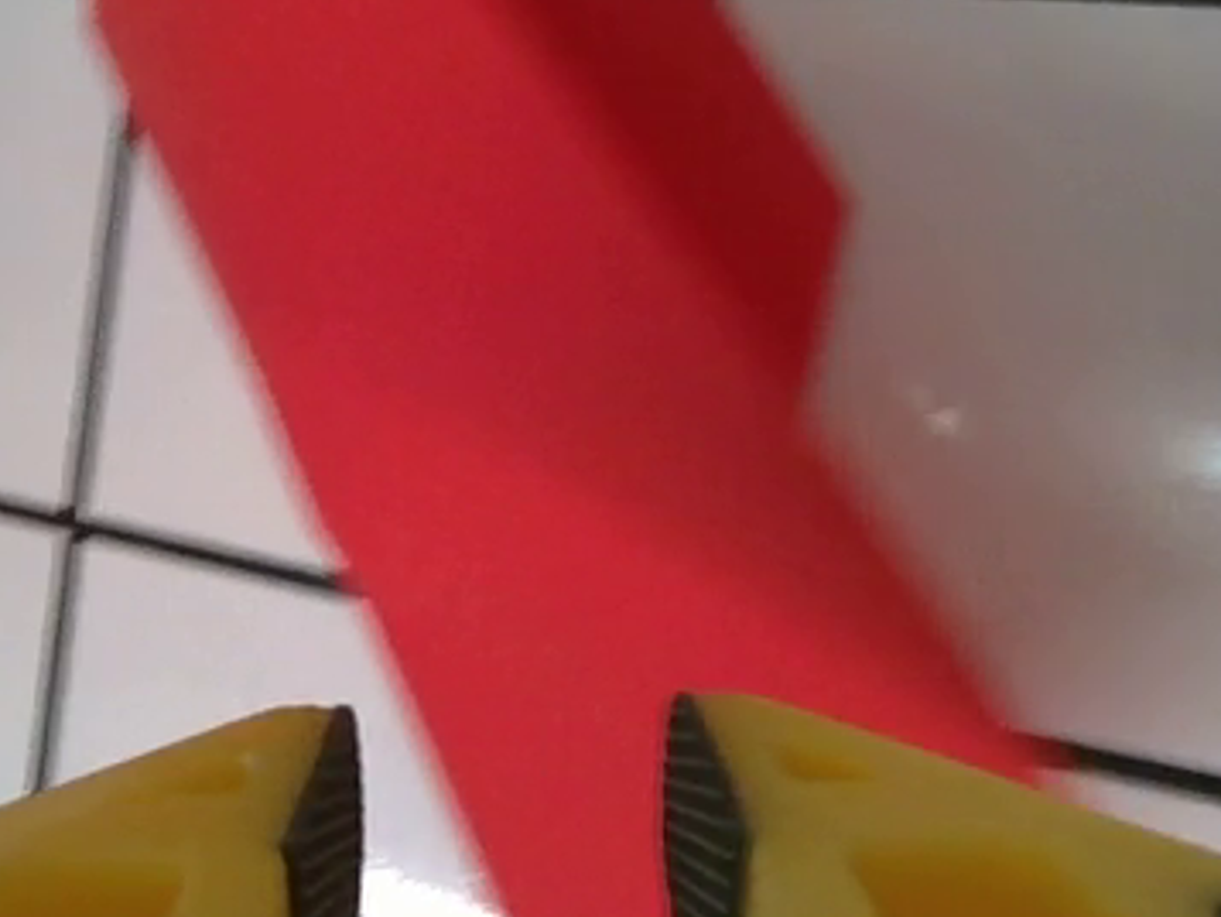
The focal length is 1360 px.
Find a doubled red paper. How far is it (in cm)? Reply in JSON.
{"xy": [511, 213], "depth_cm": 15.9}
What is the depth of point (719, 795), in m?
0.077
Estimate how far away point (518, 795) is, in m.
0.185
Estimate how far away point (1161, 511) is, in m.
0.172
